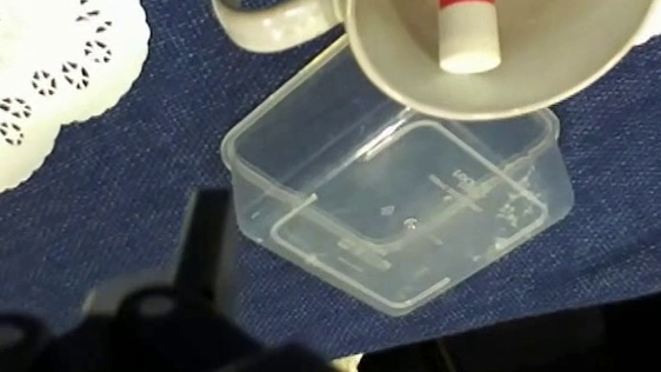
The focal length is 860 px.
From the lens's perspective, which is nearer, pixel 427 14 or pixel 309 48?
pixel 427 14

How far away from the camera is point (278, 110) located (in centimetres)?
39.5

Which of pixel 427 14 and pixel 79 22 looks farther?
pixel 79 22

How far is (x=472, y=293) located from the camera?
524 millimetres

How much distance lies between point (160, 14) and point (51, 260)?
0.175 m

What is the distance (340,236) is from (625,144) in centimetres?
16.6

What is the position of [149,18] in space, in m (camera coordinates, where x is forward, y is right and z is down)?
(0.361, -0.077, -0.071)

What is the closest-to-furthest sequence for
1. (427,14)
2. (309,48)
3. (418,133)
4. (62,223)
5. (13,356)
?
(13,356), (427,14), (418,133), (309,48), (62,223)

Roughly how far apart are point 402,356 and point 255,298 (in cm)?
42.1

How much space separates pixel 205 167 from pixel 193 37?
8.1cm

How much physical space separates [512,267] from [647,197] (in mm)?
85

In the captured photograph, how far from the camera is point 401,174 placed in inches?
14.17

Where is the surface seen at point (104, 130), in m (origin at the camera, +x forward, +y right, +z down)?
(0.403, -0.107, -0.026)

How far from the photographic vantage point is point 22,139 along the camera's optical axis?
1.304 feet

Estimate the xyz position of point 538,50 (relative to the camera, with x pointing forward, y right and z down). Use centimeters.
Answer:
(25.7, 6.2, -4.1)

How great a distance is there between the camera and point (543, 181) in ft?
1.231

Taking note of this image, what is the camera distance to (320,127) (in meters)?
0.371

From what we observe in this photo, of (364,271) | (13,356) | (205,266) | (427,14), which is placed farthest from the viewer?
(364,271)

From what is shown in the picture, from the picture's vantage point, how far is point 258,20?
0.243 m

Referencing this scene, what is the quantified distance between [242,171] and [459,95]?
0.166 meters

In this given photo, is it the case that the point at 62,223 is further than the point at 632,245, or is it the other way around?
the point at 632,245

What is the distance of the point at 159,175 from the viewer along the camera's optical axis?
0.429 meters

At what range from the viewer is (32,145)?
1.306 ft
